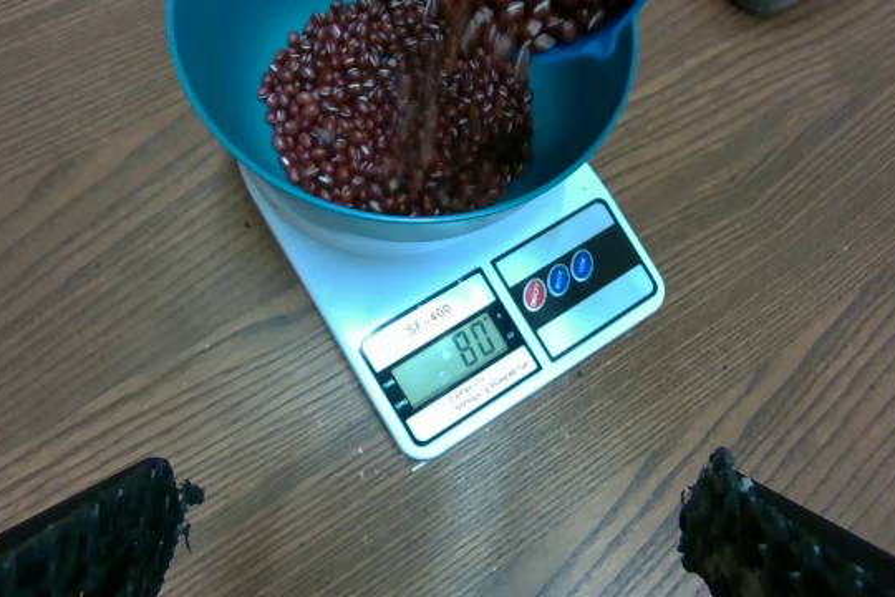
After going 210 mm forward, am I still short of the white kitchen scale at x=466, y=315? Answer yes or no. no
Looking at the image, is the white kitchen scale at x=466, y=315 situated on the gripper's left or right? right
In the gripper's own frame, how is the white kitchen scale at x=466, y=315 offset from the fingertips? right: 10 mm, down: 44 mm, forward: 150 mm
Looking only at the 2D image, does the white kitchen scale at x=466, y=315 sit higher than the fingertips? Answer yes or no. yes
